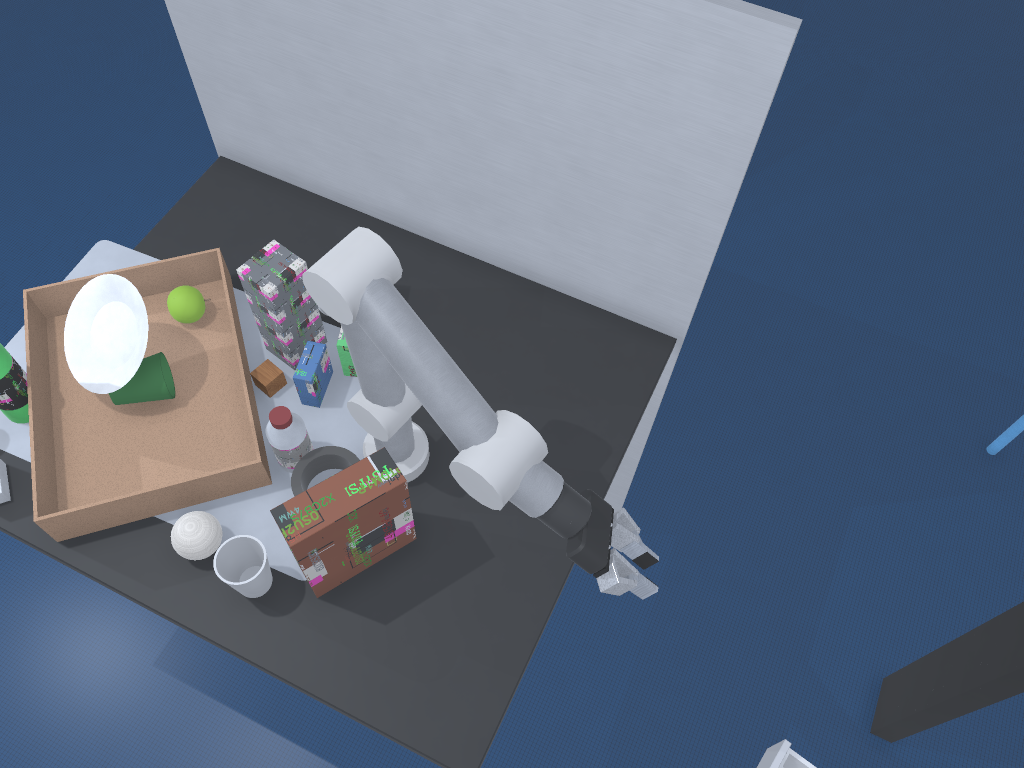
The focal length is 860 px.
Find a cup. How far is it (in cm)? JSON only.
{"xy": [244, 565], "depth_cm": 118.1}
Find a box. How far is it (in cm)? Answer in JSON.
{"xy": [281, 302], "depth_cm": 122.4}
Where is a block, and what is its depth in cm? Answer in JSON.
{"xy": [268, 378], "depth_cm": 131.2}
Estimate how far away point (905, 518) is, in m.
2.219
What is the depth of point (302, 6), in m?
1.212
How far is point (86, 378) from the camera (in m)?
1.275
